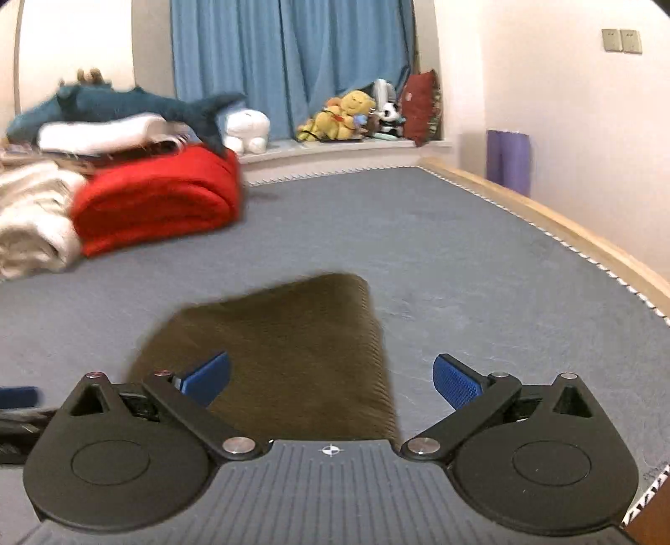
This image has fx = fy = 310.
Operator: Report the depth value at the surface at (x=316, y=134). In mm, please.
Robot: The depth is 1635 mm.
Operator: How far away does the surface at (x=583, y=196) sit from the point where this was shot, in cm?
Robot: Depth: 91.3 cm.
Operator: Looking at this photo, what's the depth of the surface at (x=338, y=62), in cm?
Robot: Close to 185.5 cm.
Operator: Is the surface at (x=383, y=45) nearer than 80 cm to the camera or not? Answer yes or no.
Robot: no
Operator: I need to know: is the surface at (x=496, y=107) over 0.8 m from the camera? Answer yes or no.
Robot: yes
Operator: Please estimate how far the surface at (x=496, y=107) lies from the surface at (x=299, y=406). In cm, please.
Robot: I'd say 169.1 cm.
